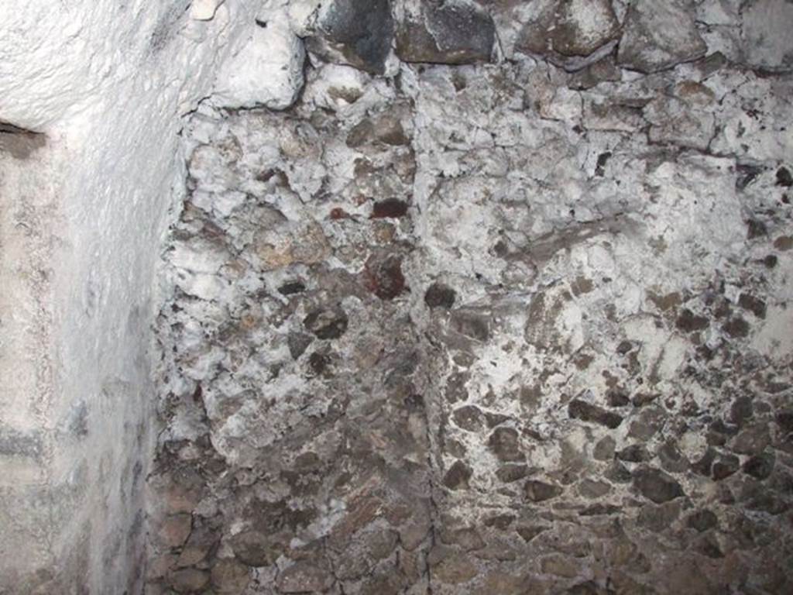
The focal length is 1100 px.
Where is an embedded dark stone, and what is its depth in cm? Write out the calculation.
Pixel: (593, 414)
Edges: (567, 405), (621, 423)
Size in pixels = sqrt((621 - 567)^2 + (423 - 405)^2) = 57 px
Actual size ≈ 15.4 cm
Depth = focal length * actual size / size in pixels = 1100 * 15.4 / 57 = 297.2 cm
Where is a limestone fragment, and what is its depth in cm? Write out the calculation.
Pixel: (263, 70)
Edges: (226, 107), (296, 36)
Size in pixels = sqrt((296 - 226)^2 + (107 - 36)^2) = 100 px
Actual size ≈ 25.3 cm
Depth = focal length * actual size / size in pixels = 1100 * 25.3 / 100 = 278.3 cm
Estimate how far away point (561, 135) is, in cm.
290.4
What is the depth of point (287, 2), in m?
2.743
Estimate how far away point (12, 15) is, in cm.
205.7
